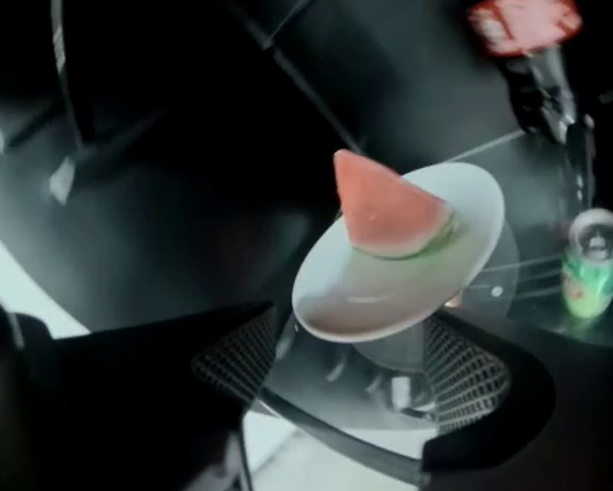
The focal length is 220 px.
- depth from camera for point <361, 211>
- The camera is 111 millimetres from point <361, 211>.
- the depth at the cola bottle at <529, 27>?
- The camera is 37 millimetres from the cola bottle at <529, 27>.
- Give me the range from the camera to point <310, 387>.
- Estimated at 203 millimetres.
- Do you think point <289, 250> or point <432, 202> is closer to the camera?
- I'd say point <432, 202>.
- What is the distance between the camera and point <248, 273>?
- Roughly 180 millimetres from the viewpoint.
- What's the z-distance of point <248, 241> from the camera?
- Looks like 182 millimetres.
- Under 330 millimetres from the camera, point <285, 224>?
- Yes.
